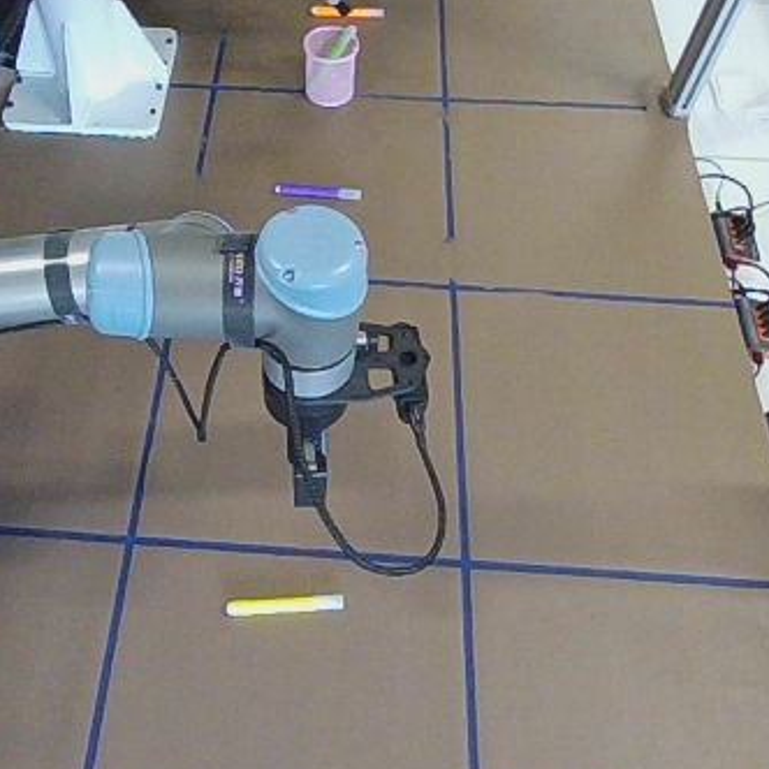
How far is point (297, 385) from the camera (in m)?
0.657
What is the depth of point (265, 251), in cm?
56.7
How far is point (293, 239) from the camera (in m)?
0.570
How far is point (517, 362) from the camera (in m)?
1.167
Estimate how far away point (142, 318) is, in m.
0.590
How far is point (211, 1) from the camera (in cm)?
162.6
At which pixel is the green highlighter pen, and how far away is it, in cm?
(346, 38), 142.1 cm
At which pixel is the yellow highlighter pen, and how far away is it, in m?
(260, 603), 0.971 m
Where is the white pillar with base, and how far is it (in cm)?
(86, 66), 138.3 cm
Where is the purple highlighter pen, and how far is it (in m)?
(341, 193), 1.339 m
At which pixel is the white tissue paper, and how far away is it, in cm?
(730, 89), 162.3 cm
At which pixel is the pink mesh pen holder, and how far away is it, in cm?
(330, 61), 138.2 cm
